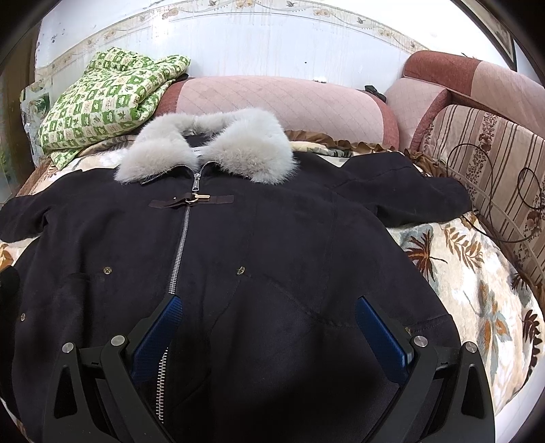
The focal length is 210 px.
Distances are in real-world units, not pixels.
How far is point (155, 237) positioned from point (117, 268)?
0.062 m

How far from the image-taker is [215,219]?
0.841 ft

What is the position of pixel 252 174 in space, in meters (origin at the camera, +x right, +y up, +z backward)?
(-0.025, 0.095, -0.322)

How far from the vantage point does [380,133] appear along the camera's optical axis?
53.5cm

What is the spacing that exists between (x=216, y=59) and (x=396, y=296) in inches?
34.96

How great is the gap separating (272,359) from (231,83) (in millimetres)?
637

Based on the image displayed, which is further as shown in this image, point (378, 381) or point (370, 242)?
point (370, 242)

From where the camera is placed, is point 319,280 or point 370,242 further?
point 370,242

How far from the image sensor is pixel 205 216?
0.861 feet

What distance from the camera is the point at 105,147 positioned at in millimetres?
436

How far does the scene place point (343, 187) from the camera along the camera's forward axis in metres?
0.295

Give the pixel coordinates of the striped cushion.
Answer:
(494, 170)

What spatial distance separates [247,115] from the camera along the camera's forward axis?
1.257 feet

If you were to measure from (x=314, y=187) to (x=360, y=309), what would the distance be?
235 millimetres

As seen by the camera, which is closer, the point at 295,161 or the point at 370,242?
the point at 370,242

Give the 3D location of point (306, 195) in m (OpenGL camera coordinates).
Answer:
(0.053, 0.055, -0.291)

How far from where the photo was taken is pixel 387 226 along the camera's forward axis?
28.4cm

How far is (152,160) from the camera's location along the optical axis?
0.299 meters
